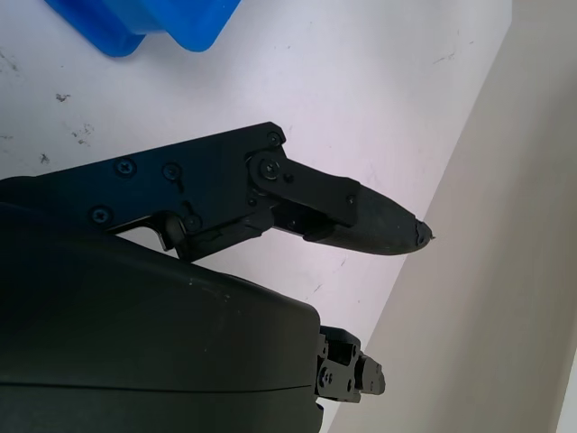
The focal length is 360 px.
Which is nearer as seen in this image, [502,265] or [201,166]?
[201,166]

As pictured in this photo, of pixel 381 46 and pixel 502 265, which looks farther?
pixel 502 265

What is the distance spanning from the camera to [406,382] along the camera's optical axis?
0.52 m

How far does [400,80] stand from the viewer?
0.44 m

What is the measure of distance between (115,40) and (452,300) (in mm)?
545

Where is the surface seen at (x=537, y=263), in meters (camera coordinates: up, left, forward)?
(-0.071, -0.368, 0.534)

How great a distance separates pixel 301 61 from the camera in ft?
0.98

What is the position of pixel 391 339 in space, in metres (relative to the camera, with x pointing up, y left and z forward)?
(-0.191, -0.150, 0.553)

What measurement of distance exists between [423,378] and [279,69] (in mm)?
472

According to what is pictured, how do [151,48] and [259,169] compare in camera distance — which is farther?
[151,48]

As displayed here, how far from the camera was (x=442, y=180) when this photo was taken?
0.63 metres

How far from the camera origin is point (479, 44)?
628 mm

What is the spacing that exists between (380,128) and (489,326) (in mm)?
338

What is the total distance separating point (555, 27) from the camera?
0.69 meters

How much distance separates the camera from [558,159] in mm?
587

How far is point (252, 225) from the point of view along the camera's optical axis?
0.269 feet

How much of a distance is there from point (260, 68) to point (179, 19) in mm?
135
